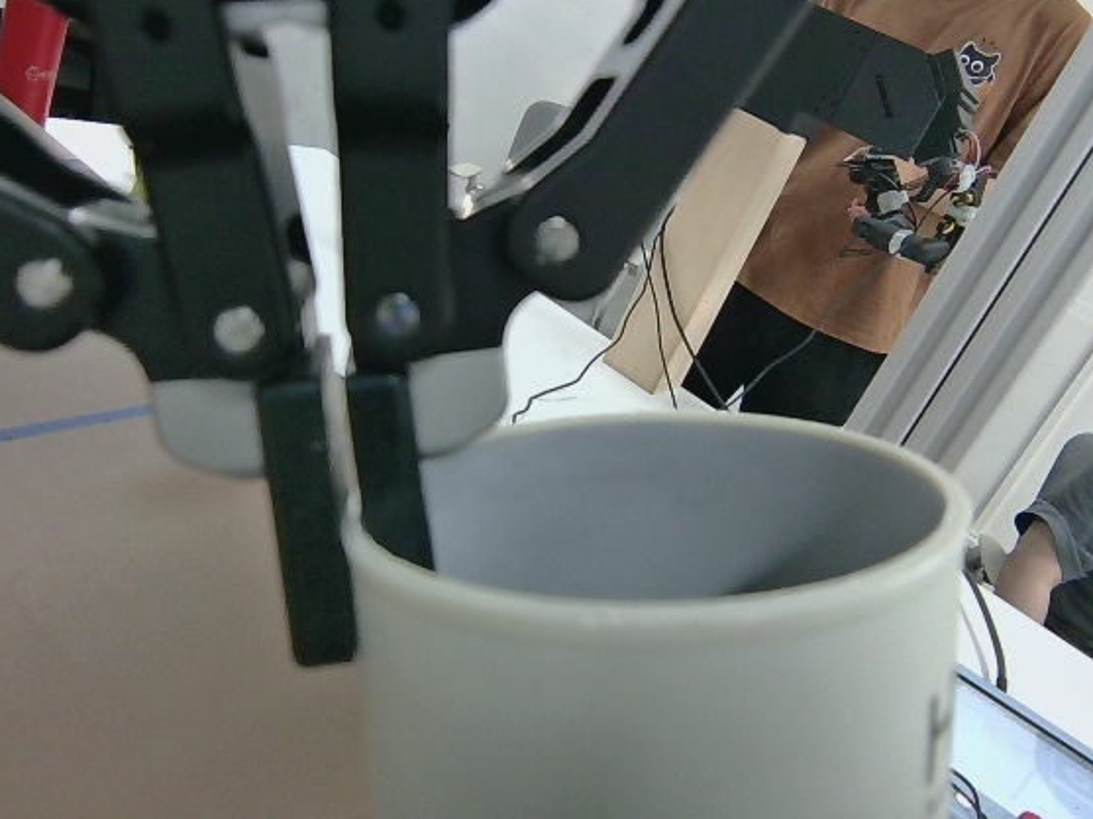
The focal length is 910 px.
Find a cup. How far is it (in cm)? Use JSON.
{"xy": [679, 613], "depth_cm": 9.4}
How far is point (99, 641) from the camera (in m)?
0.427
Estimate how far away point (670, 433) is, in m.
0.166
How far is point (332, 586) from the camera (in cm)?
11.6
